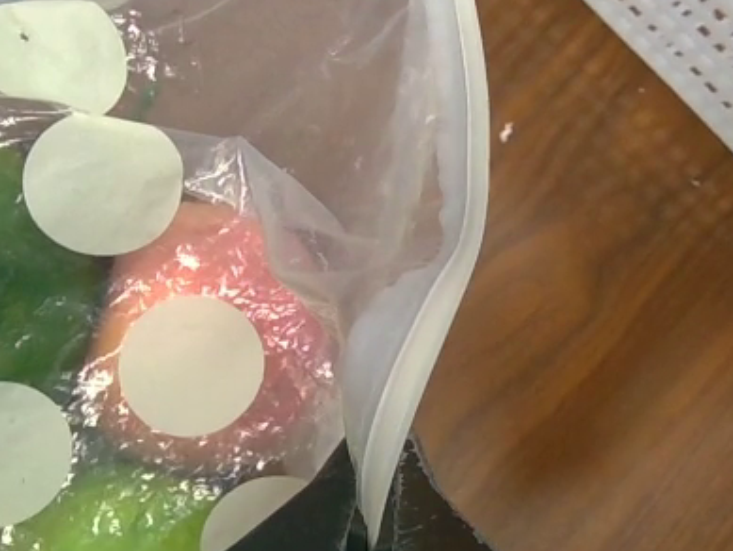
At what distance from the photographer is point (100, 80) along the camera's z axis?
0.630 feet

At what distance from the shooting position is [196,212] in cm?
18.5

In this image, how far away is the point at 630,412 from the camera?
290 millimetres

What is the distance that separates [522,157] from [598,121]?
3.9 centimetres

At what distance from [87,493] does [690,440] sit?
9.26 inches

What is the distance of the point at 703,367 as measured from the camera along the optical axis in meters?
0.298

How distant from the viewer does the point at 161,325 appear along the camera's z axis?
17.4 centimetres

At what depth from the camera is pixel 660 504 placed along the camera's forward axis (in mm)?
285

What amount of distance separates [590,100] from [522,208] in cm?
5.9

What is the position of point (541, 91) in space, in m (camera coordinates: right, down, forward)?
(0.074, -0.077, 0.309)

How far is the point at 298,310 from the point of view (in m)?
0.180

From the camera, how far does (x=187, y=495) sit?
0.538 feet

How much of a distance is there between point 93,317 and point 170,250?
0.077 feet

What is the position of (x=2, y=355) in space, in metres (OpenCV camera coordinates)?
(-0.081, 0.018, 0.170)

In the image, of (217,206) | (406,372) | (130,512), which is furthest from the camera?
(217,206)

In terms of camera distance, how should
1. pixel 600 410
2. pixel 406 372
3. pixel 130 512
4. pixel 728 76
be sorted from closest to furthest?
1. pixel 406 372
2. pixel 130 512
3. pixel 728 76
4. pixel 600 410

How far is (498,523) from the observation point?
275 millimetres

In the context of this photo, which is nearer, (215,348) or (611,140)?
(215,348)

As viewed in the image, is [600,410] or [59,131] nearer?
[59,131]

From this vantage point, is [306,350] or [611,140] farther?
[611,140]

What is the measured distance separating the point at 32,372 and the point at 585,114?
23.7cm

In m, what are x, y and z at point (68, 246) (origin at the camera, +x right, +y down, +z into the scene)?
(-0.069, -0.007, 0.176)
